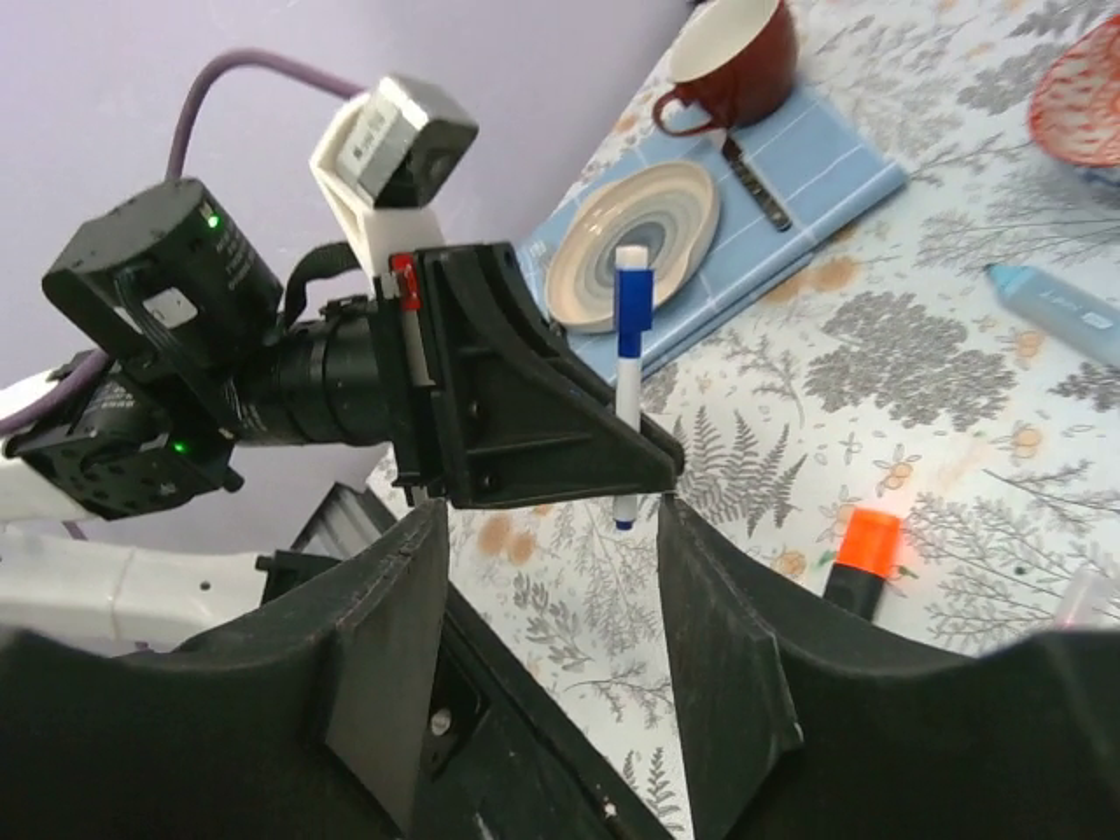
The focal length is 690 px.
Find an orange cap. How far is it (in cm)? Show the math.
Pixel: (868, 546)
Edge pixels: (862, 570), (880, 511)
Span in the image = √((880 − 862)² + (570 − 511)²) = 62 px
Physical span ≈ 3.2 cm
Depth = focal length × physical span ÷ span in the image = 690 × 3.2 ÷ 62 = 35.6 cm
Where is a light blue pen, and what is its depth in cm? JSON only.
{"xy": [1078, 319], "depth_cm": 33.8}
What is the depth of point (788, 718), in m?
0.063
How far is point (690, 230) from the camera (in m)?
0.584
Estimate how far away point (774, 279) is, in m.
0.501
